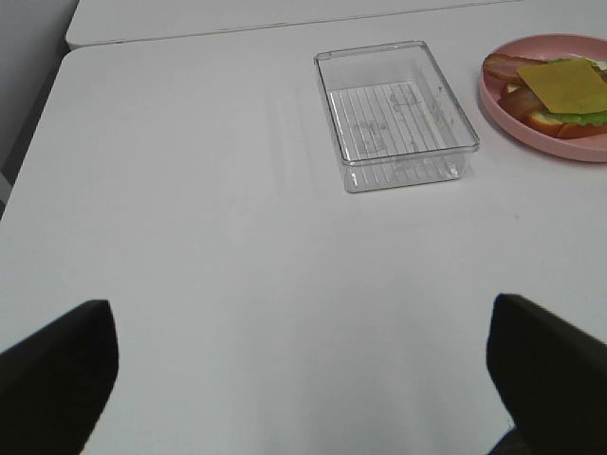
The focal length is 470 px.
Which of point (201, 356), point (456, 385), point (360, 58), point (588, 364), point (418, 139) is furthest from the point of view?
point (360, 58)

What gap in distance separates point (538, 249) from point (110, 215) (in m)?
0.405

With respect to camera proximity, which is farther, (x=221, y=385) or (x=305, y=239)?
(x=305, y=239)

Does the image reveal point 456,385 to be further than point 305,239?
No

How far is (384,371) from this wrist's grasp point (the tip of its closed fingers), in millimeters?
261

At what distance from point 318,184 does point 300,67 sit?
0.211m

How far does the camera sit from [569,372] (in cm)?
9.0

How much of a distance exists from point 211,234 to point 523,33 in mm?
510

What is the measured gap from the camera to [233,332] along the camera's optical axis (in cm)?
38.2

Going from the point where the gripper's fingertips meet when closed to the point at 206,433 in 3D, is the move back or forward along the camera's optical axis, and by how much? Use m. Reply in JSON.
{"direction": "forward", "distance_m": 0.213}

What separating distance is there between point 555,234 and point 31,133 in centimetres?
65.2

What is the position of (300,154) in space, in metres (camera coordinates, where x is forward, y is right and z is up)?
(0.515, -0.002, 0.058)

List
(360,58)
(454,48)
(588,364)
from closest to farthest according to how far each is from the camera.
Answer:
(588,364) < (360,58) < (454,48)

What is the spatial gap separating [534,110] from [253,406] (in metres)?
0.411

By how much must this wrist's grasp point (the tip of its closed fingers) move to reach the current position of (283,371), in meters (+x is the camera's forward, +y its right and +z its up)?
(0.239, -0.014, -0.094)

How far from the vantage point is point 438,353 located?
363mm

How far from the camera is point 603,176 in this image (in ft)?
1.552

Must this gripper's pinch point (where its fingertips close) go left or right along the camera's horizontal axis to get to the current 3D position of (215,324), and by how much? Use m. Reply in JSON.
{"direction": "left", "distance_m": 0.071}

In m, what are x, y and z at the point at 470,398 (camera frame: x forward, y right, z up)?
(0.341, 0.122, -0.139)

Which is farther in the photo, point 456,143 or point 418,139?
point 418,139

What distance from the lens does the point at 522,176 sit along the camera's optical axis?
18.83 inches

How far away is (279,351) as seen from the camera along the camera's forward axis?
0.370m

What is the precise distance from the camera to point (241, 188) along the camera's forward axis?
486mm

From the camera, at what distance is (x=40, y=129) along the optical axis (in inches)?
22.13

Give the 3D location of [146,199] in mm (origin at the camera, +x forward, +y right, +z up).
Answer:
(481, -159, 7)

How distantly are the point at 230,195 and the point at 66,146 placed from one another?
0.213m

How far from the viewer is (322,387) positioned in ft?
1.151
